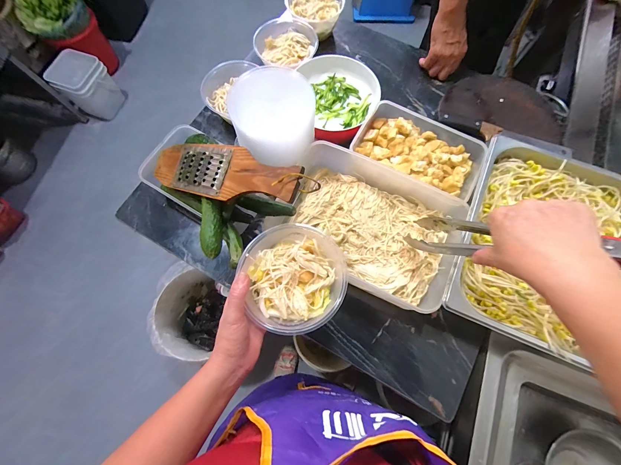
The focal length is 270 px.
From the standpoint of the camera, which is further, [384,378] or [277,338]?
[277,338]

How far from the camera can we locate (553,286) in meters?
0.215

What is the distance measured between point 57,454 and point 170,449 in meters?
1.583

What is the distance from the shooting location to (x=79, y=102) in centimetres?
127.9

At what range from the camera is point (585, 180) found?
0.475 meters

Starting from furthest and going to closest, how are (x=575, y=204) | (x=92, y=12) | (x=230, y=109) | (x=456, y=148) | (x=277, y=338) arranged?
(x=92, y=12), (x=277, y=338), (x=456, y=148), (x=230, y=109), (x=575, y=204)

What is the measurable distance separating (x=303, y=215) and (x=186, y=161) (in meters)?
0.224

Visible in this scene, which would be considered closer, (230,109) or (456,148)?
(230,109)

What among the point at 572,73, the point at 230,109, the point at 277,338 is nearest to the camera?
the point at 230,109

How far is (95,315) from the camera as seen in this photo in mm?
1352

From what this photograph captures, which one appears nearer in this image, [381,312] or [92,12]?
[381,312]

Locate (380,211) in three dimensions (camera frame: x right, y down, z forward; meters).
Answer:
(0.140, -0.042, 0.539)

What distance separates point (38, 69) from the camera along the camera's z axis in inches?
50.72

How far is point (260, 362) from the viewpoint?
1.173 m

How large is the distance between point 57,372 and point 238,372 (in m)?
1.581

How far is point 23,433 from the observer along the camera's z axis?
49.28 inches

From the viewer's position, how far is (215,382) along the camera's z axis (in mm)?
325

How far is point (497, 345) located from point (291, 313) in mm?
380

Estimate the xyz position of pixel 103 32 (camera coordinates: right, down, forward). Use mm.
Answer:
(-1065, -1029, 1396)

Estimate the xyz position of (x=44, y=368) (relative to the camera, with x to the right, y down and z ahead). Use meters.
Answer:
(-1.300, 0.665, 1.328)

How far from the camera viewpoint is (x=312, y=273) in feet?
1.239

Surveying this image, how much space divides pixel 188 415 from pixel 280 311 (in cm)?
15.6

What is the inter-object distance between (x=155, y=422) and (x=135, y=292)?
1.263 m
